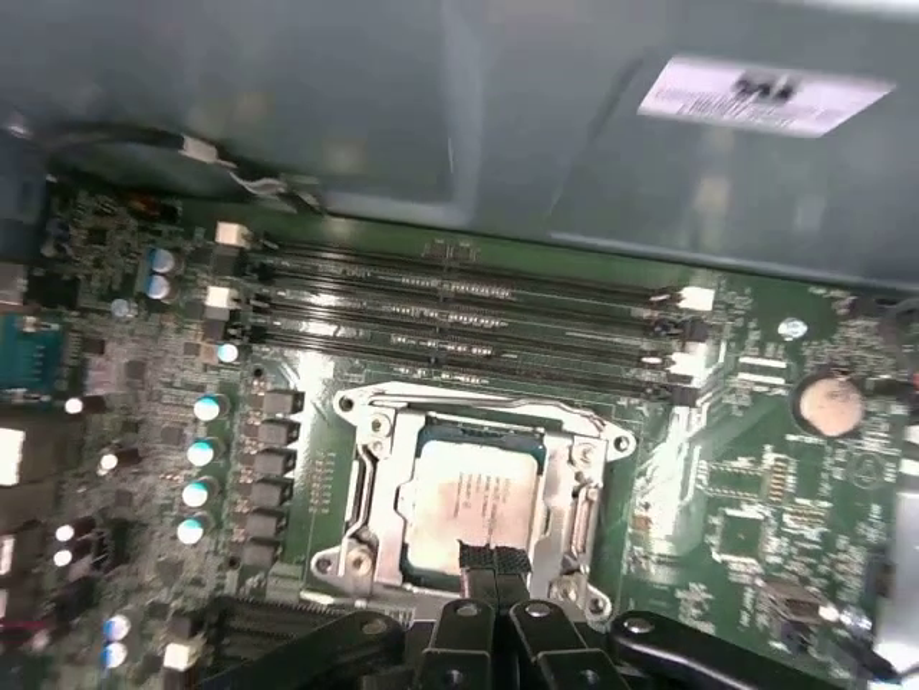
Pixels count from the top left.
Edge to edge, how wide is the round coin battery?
22 mm, roughly.
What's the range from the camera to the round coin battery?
189 mm or so.
